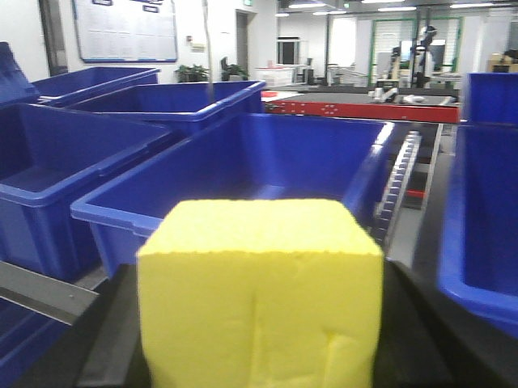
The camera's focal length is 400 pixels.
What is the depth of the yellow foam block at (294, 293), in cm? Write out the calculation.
True span ~ 5.0 cm
Opposite edges: (137, 293), (382, 293)
Span in pixels = 382 - 137 = 245 px
Distance = focal length * true span / span in pixels = 400 * 5.0 / 245 = 8.2 cm
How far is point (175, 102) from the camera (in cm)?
138.7
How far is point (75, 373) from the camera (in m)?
0.069
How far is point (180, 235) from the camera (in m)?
0.084
